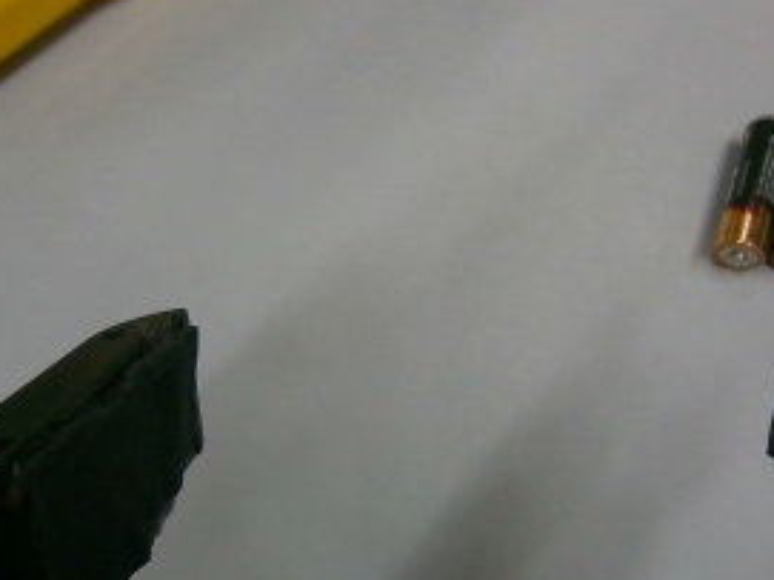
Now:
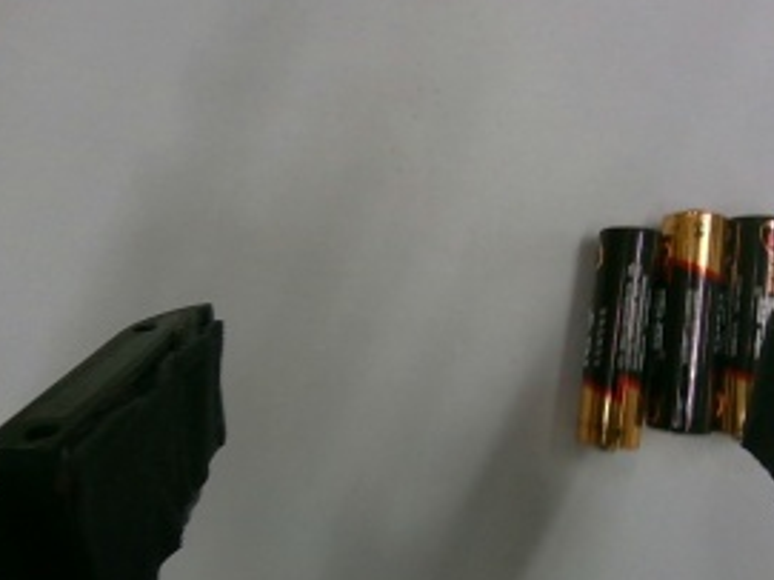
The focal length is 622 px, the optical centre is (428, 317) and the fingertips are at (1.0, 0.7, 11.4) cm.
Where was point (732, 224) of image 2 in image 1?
out of view
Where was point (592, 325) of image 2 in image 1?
[737, 174]
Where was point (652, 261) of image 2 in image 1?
out of view
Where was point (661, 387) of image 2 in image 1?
out of view
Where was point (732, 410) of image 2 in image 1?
out of view
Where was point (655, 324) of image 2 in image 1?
out of view
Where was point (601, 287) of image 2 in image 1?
[747, 151]
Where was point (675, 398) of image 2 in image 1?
out of view
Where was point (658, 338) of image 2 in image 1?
out of view
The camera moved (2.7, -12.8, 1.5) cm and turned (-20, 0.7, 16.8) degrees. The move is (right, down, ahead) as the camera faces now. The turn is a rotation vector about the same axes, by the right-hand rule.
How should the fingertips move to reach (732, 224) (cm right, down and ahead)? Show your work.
Same point in image 1: out of view, so can't triangulate
Depth ≈ 13.6 cm
Right of the camera = (x − centre x) × depth ÷ focal length = (732 − 428) × 13.6 ÷ 622 = 6.6 cm
Down from the camera = (y − centre y) × depth ÷ focal length = (224 − 317) × 13.6 ÷ 622 = -2.0 cm
Offset = (right, down, depth) − fingertips = (6.6, -2.0, 13.6) − (1.0, 0.7, 11.4) = (5.6, -2.7, 2.2) cm
Is that point where the fingertips would close? no
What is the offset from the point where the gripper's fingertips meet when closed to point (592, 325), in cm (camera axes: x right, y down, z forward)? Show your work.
Same point in image 1: (737, 174)
Lens distortion: small
With the camera's turn undone = (737, 174) rotated by (20, -0.7, -16.8) degrees = (686, -187)
Parallax in y = -187 − 325 = -512 px
Pixels from centre = -187 − 317 = -504 px
Depth = (focal length × move down − pixels from centre × move ahead) ÷ parallax = (622 × (-12.8) − (-504) × 1.5) ÷ (-512) = (-7961.6 − (-756)) ÷ (-512) = -7205.6 ÷ (-512) = 14.1 cm
Right of the camera = (x − centre x) × depth ÷ focal length = (592 − 428) × 14.1 ÷ 622 = 3.7 cm
Down from the camera = (y − centre y) × depth ÷ focal length = (325 − 317) × 14.1 ÷ 622 = 0.2 cm
Offset = (right, down, depth) − fingertips = (3.7, 0.2, 14.1) − (1.0, 0.7, 11.4) = (2.7, -0.5, 2.7) cm
Is that point where the fingertips would close? no
